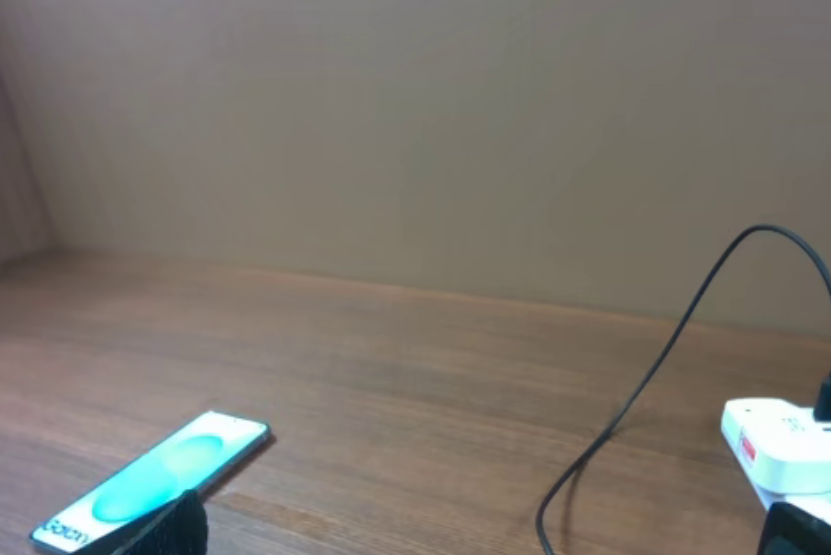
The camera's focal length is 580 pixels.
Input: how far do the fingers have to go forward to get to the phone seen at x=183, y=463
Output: 248 mm
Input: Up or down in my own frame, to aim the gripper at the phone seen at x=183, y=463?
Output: down
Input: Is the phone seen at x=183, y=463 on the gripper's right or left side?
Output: left
